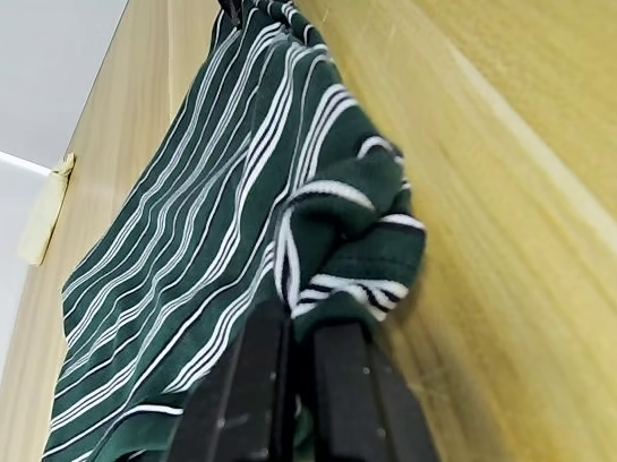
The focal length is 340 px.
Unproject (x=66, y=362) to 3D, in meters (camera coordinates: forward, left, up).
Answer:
(0.284, 0.212, -0.115)

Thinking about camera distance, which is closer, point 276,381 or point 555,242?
point 276,381

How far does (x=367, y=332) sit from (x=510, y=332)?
0.122 ft

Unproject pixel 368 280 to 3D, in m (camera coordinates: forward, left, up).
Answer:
(0.085, -0.015, -0.012)

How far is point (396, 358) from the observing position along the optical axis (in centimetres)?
9.5

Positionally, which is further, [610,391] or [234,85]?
[234,85]

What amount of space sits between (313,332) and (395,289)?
0.086ft

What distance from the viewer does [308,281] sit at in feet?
0.273

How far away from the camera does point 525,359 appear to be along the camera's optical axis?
0.257ft

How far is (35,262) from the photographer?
1.970 feet

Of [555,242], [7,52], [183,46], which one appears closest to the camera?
[555,242]

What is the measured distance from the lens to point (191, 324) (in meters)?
0.162

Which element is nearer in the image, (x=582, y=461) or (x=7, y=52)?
(x=582, y=461)

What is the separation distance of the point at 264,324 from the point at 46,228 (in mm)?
692

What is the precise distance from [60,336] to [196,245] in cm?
27.5

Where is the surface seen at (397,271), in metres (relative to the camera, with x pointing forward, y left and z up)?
(0.087, -0.023, -0.010)

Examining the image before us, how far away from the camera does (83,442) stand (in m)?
0.221

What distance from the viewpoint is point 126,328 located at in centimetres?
22.4

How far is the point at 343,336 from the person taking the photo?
69 millimetres

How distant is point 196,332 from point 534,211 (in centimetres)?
14.0

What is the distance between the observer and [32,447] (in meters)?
0.309

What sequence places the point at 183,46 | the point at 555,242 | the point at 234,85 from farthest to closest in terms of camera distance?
the point at 183,46 → the point at 234,85 → the point at 555,242

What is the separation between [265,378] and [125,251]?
0.257 metres
